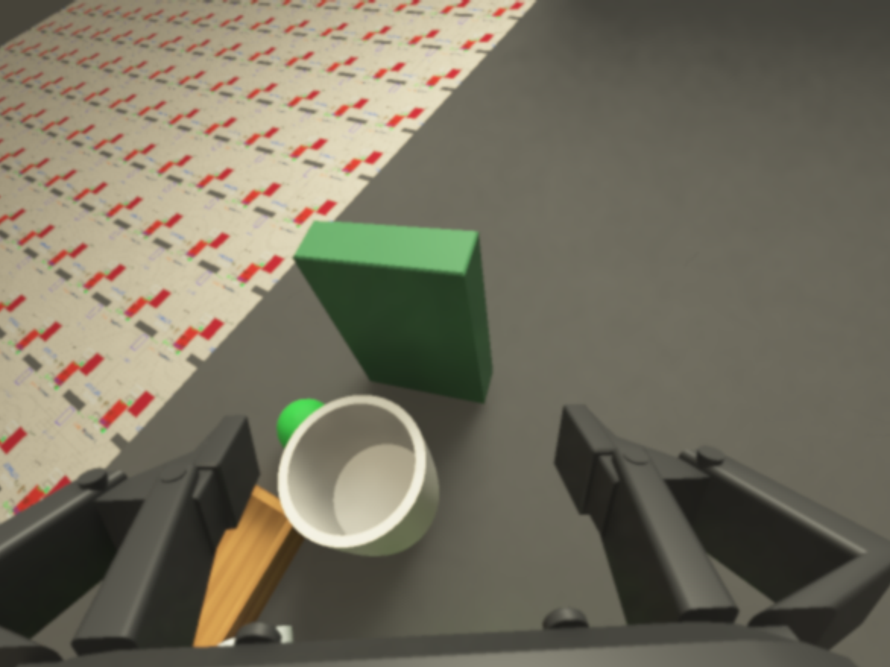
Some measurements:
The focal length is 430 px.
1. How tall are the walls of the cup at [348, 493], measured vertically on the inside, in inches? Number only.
1.9
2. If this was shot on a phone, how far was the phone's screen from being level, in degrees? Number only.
35
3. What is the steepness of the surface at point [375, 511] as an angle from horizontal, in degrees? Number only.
0
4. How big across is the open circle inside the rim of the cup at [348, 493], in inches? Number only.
2.2
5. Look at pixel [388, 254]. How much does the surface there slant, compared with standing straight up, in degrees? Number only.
90
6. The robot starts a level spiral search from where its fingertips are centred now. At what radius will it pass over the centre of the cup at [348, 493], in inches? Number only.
1.7
